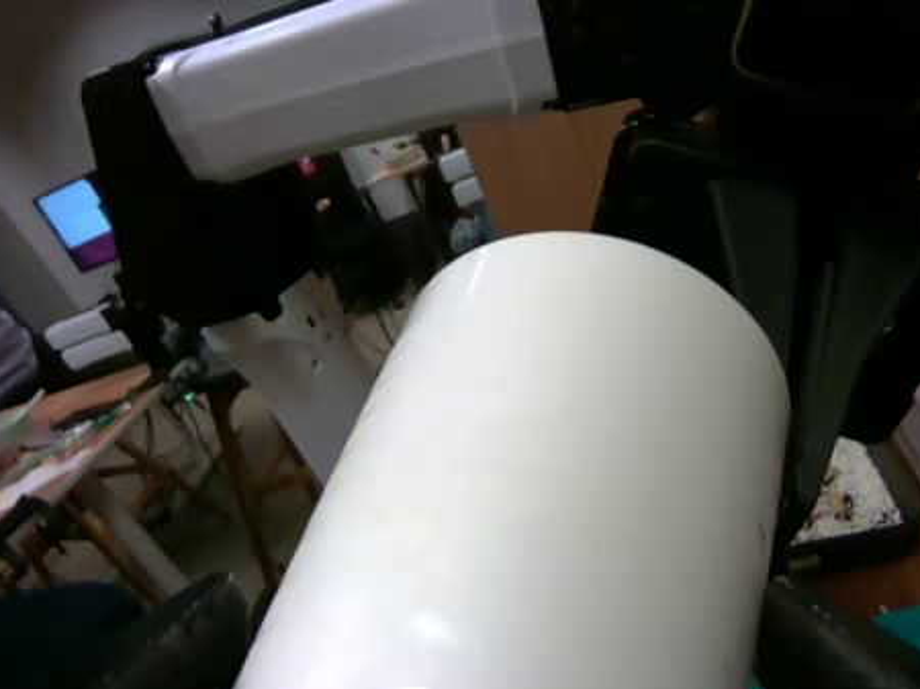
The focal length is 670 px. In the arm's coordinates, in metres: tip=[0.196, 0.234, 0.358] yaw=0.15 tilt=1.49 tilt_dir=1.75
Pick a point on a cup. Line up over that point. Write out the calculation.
Cup: at (548, 471)
Spot straight below the gripper: (499, 607)
Error right in the image: about 0.014 m
Error up in the image: about -0.005 m (measured parallel to the ground, though from here the point appears above the landing spot)
Image right, in the arm's axes = (cos(yaw), sin(yaw)) = (cos(0.15), sin(0.15)) = (0.989, 0.149)
Image up, in the arm's axes = (-sin(yaw), cos(yaw)) = (-0.149, 0.989)
Move = error right * image right + error up * image up = 0.014 * (0.989, 0.149) + (-0.005) * (-0.149, 0.989) = (0.015, -0.003) m
New position = tip + move = (0.196, 0.234) + (0.015, -0.003) = (0.211, 0.231) m
Length of the move = sqrt(0.015^2 + (-0.003)^2) = 0.015 m
Lined up before moving (within 0.02 m)? 0.015 < 0.02, so yes
